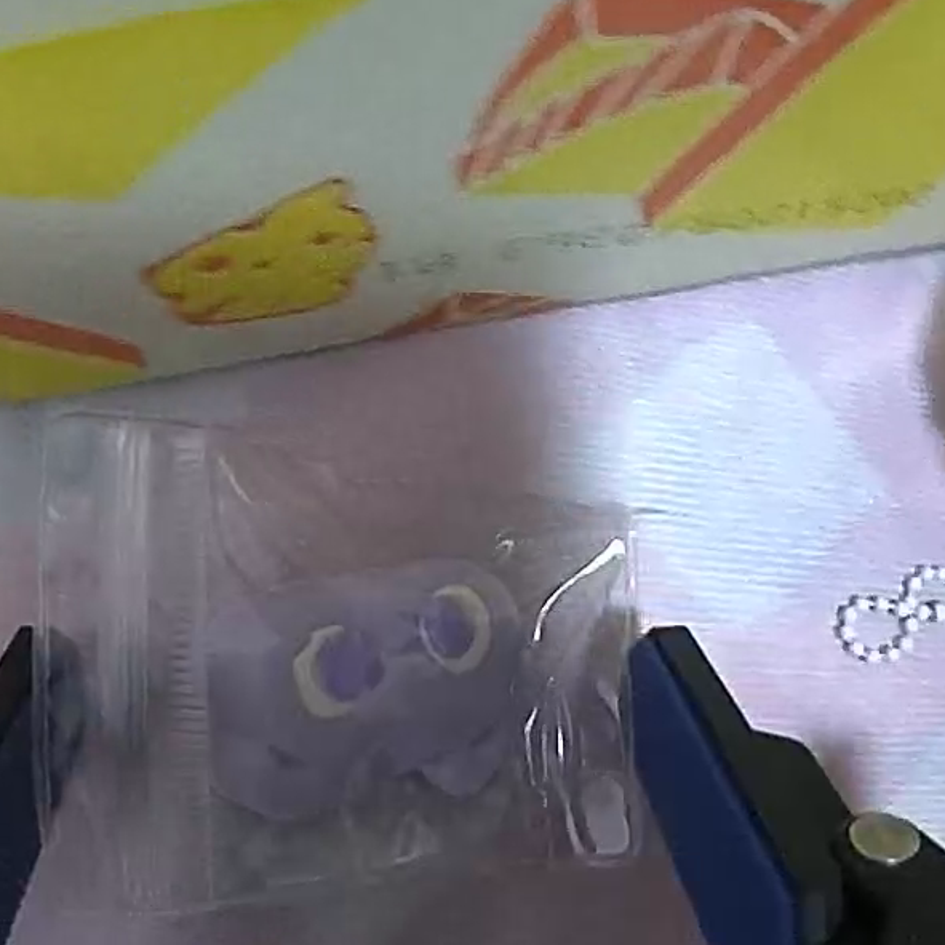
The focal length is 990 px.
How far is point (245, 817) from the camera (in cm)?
10.1
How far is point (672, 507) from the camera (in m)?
0.116
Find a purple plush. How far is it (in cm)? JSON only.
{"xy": [346, 685], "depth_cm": 10.5}
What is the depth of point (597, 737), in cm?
10.3
